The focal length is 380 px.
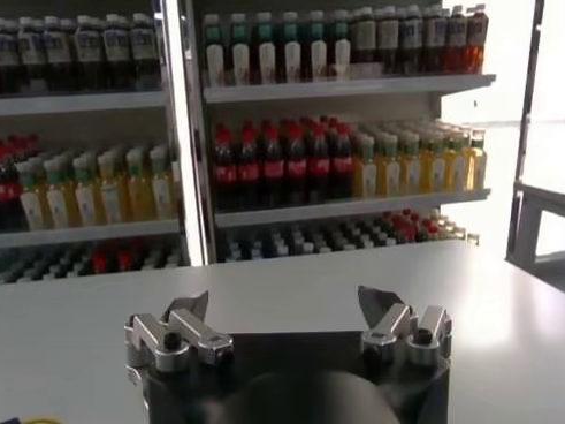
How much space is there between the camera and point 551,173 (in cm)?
195.3

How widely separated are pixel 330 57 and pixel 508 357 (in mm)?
968

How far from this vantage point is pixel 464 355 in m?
0.380

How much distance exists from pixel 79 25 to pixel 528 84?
1.237 meters

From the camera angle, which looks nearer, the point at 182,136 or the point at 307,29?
the point at 182,136

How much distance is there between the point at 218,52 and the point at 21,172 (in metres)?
0.642

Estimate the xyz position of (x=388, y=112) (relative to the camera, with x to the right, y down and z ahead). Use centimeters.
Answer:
(41.3, -38.9, 150.4)

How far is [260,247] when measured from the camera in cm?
128.2

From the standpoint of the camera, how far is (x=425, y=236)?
1245 millimetres

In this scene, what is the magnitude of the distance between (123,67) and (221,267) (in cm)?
75.3

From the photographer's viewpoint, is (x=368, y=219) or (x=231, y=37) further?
(x=368, y=219)

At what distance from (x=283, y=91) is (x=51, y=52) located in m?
0.633

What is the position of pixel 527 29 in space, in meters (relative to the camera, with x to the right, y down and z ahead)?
(1.026, -0.763, 1.614)

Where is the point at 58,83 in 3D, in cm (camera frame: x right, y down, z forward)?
(-62.1, -35.4, 104.1)

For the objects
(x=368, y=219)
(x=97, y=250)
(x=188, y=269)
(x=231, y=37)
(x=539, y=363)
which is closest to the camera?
(x=539, y=363)

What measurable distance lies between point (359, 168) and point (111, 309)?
863 mm

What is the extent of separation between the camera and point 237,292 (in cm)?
52.4

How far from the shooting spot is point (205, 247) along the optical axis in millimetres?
1056

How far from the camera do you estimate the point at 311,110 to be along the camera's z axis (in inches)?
56.89

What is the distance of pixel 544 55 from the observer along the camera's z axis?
5.825 feet

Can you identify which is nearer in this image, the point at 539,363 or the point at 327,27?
the point at 539,363

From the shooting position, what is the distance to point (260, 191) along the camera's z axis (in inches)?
46.04

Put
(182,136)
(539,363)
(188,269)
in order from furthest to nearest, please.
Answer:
(182,136) → (188,269) → (539,363)
